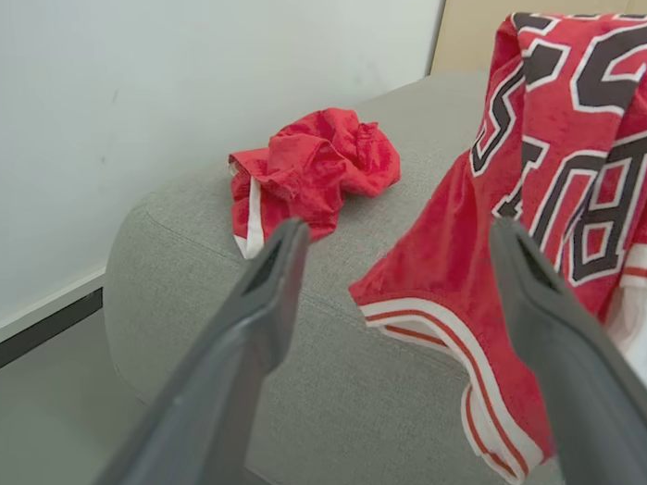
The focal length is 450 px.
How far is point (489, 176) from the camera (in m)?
0.21
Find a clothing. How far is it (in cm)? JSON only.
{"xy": [331, 156], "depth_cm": 41.4}
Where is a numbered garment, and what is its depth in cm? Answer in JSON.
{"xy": [611, 96], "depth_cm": 17.9}
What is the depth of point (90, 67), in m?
0.58
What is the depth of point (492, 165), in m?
0.21
